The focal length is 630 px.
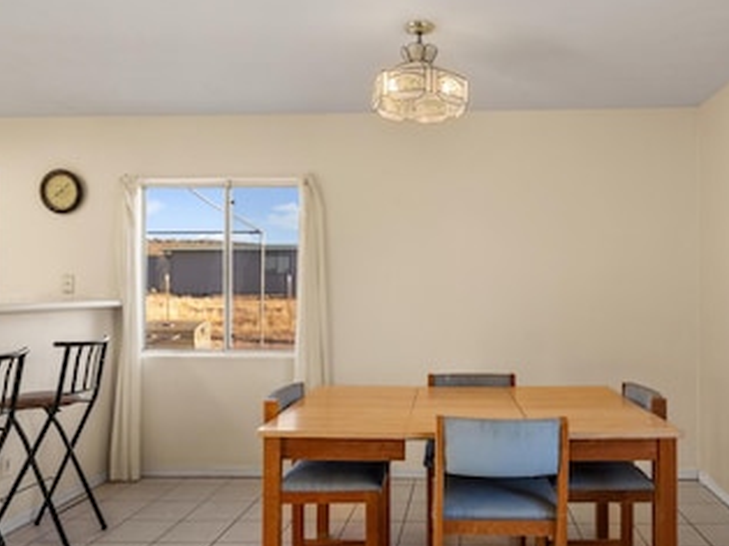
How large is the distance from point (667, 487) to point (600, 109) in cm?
283

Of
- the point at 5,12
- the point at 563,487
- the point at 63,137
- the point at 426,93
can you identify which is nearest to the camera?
the point at 563,487

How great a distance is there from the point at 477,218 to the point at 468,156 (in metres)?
0.44

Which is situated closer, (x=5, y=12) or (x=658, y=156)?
(x=5, y=12)

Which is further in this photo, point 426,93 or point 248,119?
point 248,119

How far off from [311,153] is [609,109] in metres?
2.11

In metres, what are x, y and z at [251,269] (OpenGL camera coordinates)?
(-0.78, 0.02, -4.78)

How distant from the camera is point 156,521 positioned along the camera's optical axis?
12.6 feet

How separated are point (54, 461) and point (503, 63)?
139 inches

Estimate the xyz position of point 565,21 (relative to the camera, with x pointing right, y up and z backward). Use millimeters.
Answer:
(957, 1172, -2903)

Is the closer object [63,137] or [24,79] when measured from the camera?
[24,79]

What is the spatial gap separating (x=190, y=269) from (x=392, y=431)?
2.87 meters

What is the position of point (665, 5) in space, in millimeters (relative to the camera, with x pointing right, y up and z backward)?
(1343, 1184, -2686)

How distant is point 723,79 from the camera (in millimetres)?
3588

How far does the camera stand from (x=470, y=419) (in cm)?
220

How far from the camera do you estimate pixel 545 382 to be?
4259mm

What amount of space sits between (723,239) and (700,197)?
49 cm

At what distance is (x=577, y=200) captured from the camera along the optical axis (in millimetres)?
4257

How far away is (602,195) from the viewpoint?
423cm

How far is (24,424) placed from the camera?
12.6 ft

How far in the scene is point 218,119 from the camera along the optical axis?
4.76 m

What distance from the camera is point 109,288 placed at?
15.9 ft

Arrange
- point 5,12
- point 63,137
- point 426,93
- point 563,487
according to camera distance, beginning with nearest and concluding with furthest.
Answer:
point 563,487
point 426,93
point 5,12
point 63,137
